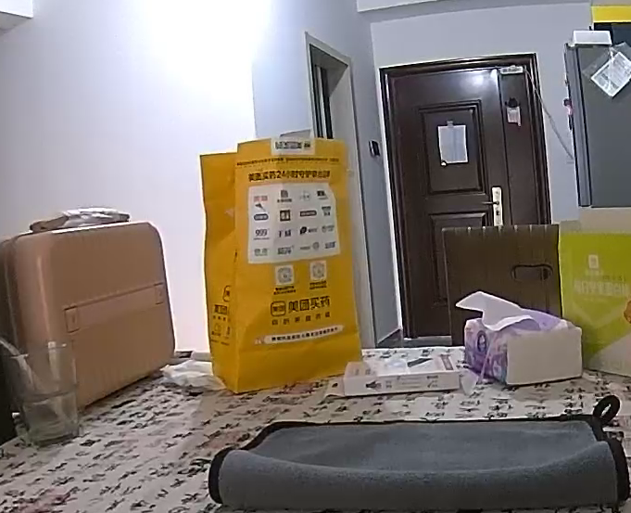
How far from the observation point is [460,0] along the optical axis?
192.17 inches

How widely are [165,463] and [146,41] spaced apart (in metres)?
3.227

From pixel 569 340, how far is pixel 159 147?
116.49 inches

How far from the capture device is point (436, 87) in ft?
16.975

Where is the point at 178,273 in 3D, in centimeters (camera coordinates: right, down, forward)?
(-68.6, 6.8, 343.5)

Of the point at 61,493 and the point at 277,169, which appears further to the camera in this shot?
the point at 277,169

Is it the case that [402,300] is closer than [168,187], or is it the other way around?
[168,187]

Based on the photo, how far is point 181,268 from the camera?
3426 millimetres

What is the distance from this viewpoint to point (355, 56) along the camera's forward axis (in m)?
4.941

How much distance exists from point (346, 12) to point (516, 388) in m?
4.498

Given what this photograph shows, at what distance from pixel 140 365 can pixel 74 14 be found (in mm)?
3255

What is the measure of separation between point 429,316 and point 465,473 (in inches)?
192.42

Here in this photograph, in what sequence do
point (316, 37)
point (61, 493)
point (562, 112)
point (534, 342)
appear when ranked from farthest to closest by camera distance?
1. point (562, 112)
2. point (316, 37)
3. point (534, 342)
4. point (61, 493)

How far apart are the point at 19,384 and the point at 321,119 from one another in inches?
149.11

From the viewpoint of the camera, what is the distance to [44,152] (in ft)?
12.032

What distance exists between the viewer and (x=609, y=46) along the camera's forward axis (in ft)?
10.287

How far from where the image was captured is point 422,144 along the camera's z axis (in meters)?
5.221

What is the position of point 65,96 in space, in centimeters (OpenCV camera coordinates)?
(-137.2, -95.4, 361.6)

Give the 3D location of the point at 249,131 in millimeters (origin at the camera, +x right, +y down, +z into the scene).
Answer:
(-314, -610, 3277)

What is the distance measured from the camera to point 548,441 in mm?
508

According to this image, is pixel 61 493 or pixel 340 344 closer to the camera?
pixel 61 493

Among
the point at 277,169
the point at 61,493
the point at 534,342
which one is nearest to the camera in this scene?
the point at 61,493

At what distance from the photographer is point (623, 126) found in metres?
3.138
